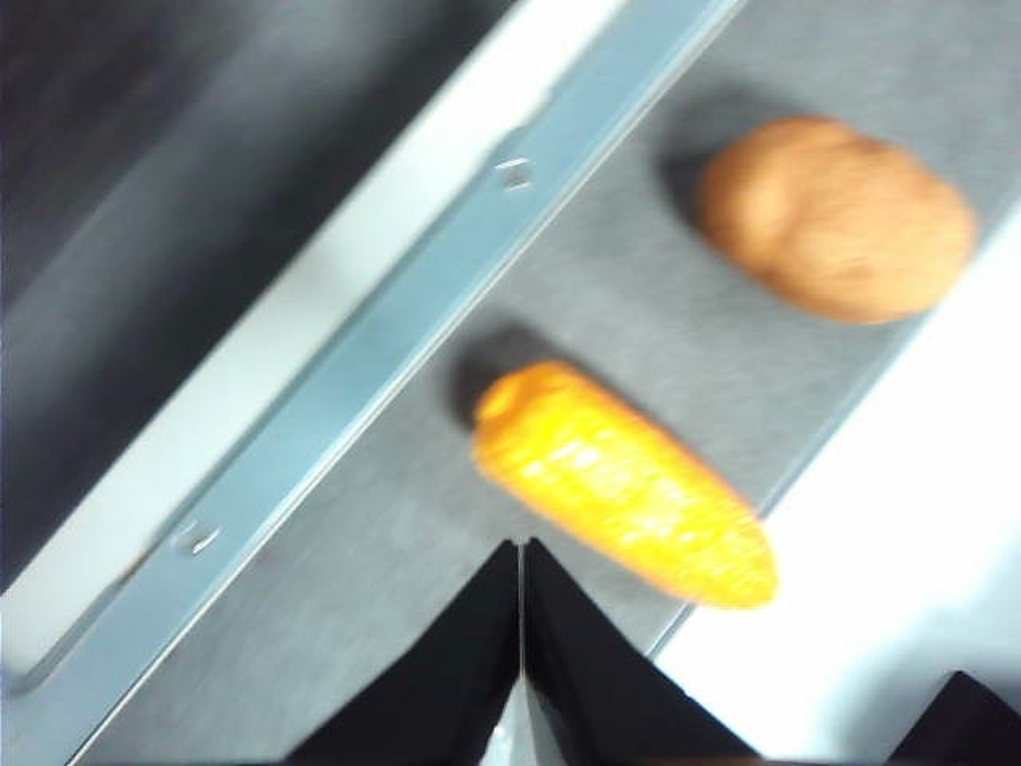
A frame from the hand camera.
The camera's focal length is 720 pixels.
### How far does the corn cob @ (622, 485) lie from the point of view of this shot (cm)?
22.6 cm

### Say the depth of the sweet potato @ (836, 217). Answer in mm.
217 mm

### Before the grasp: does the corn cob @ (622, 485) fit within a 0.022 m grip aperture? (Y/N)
N

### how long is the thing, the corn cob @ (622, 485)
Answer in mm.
121 mm

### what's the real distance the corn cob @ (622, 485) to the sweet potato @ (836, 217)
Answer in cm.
10.3 cm

